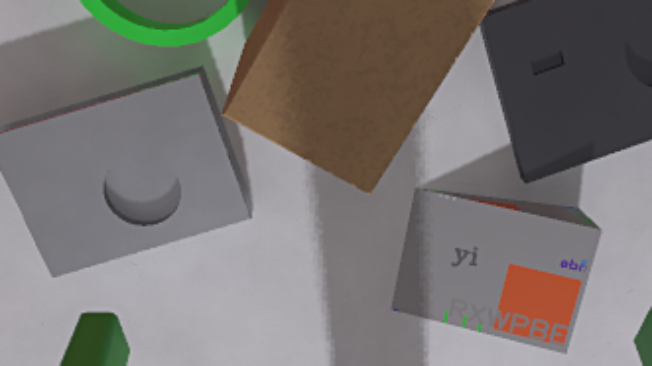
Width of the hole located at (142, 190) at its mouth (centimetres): 3.8 cm
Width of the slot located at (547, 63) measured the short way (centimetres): 0.8 cm
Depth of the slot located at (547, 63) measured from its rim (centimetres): 0.3 cm
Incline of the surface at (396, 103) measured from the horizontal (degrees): 0°
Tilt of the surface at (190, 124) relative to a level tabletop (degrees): 0°
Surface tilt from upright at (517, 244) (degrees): 72°
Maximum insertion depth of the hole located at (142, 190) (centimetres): 0.6 cm
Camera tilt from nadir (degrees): 20°
